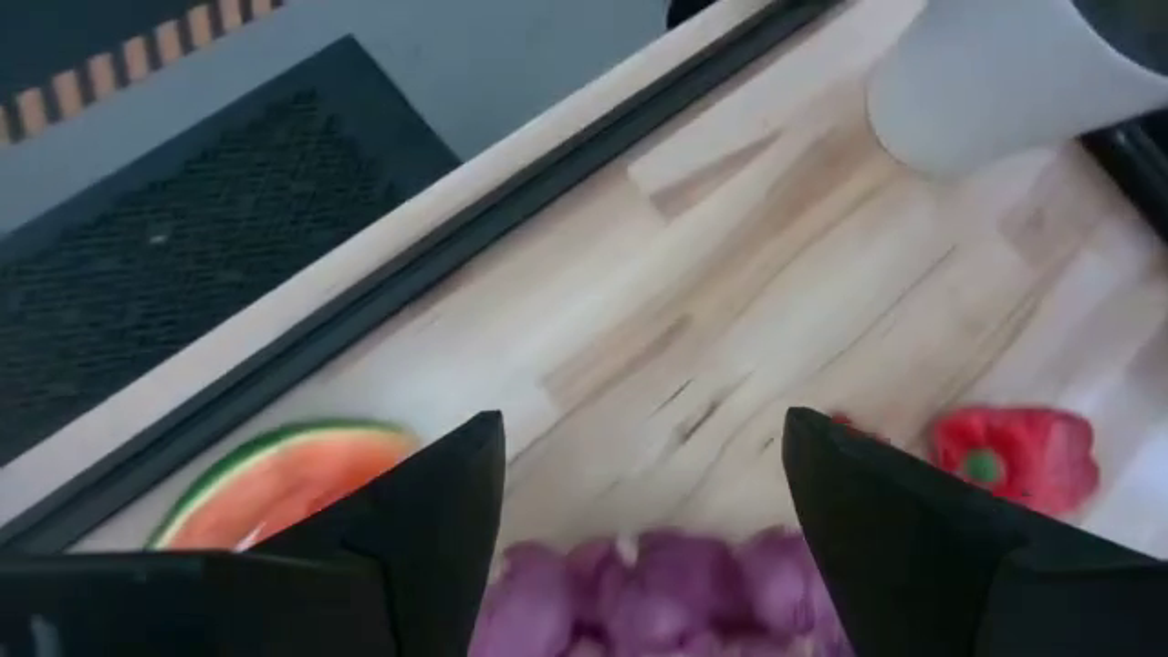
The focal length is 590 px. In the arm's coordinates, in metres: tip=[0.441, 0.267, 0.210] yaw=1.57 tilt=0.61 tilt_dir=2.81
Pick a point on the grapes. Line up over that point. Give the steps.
Grapes: at (637, 584)
Where the gripper would land: (523, 459)
Gap right in the image ≈ 0.040 m
Gap up in the image ≈ -0.052 m
Image right, in the arm's axes = (cos(yaw), sin(yaw)) = (cos(1.57), sin(1.57)) = (0.001, 1.000)
Image up, in the arm's axes = (-sin(yaw), cos(yaw)) = (-1.000, 0.001)
Move = gap right * image right + gap up * image up = 0.040 * (0.001, 1.000) + (-0.052) * (-1.000, 0.001) = (0.052, 0.040) m
Target = tip + move = (0.441, 0.267) + (0.052, 0.040) = (0.493, 0.307) m
Distance to move = sqrt(0.052^2 + 0.040^2) = 0.066 m
Lined up before the move (within 0.02 m)? 0.066 >= 0.02, so no
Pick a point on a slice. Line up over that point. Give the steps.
Slice: at (274, 484)
Where the gripper would land: (523, 459)
Gap right in the image ≈ -0.109 m
Gap up in the image ≈ -0.012 m
Image right, in the arm's axes = (cos(yaw), sin(yaw)) = (cos(1.57), sin(1.57)) = (0.001, 1.000)
Image up, in the arm's axes = (-sin(yaw), cos(yaw)) = (-1.000, 0.001)
Move = gap right * image right + gap up * image up = -0.109 * (0.001, 1.000) + (-0.012) * (-1.000, 0.001) = (0.012, -0.109) m
Target = tip + move = (0.441, 0.267) + (0.012, -0.109) = (0.453, 0.158) m
Distance to move = sqrt(0.012^2 + (-0.109)^2) = 0.110 m
Lined up before the move (within 0.02 m)? 0.110 >= 0.02, so no
